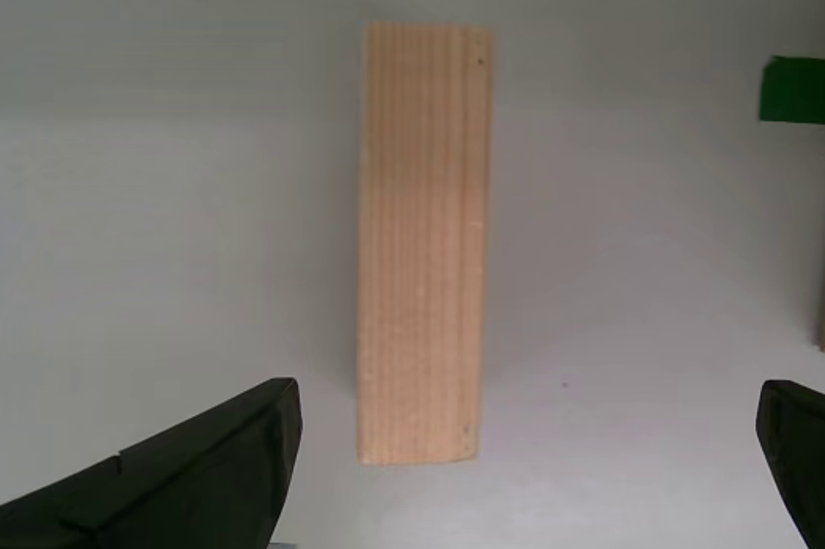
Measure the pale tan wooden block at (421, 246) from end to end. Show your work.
True span ≈ 12.2 cm
Endpoints: (414, 463), (430, 26)
Span in pixels = √((430 − 414)² + (463 − 26)²) = 437 px
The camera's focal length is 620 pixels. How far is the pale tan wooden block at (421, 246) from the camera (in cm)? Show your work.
Distance from the camera = focal length × true span / span in pixels = 620 × 12.2 / 437 = 17.3 cm
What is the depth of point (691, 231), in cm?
24.8
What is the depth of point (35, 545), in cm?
5.3
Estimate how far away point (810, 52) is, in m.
0.246
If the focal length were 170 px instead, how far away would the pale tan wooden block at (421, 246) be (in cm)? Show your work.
Distance from the camera = focal length × true span / span in pixels = 170 × 12.2 / 437 = 4.7 cm
